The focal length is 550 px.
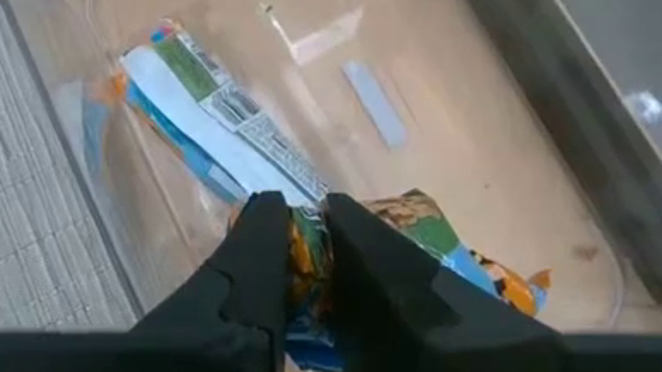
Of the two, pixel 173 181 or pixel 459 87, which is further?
pixel 459 87

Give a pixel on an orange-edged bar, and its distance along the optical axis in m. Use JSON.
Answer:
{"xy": [435, 227], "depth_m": 0.116}

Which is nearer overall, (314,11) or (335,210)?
(335,210)

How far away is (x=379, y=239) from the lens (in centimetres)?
8.9

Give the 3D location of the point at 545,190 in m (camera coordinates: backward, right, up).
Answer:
(-0.230, 0.082, -0.001)

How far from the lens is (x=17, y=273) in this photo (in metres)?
0.196

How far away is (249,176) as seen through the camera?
0.180 metres

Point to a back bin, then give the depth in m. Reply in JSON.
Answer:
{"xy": [475, 38], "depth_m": 0.234}

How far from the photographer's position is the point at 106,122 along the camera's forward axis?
0.209 metres

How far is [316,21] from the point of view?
0.740ft

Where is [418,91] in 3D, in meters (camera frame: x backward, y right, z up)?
(-0.227, 0.035, 0.038)

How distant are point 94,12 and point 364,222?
173mm

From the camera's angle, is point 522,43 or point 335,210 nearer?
point 335,210

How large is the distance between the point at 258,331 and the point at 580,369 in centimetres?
3.2

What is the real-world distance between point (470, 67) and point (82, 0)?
0.532 ft

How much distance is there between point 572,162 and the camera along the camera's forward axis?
0.762ft

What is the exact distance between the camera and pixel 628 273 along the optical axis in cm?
23.0

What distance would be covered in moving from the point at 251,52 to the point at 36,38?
0.089 metres

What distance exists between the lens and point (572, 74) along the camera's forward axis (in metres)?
0.226
